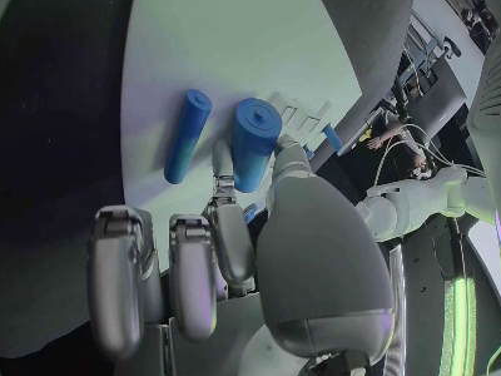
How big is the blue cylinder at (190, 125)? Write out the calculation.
Actual span ≈ 4.8 cm
Opposite edges: (171, 183), (201, 93)
Span in pixels = √((201 - 171)² + (183 - 93)²) = 95 px
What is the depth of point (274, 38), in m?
0.08
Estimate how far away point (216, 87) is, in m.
0.09
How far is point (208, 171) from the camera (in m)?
0.15
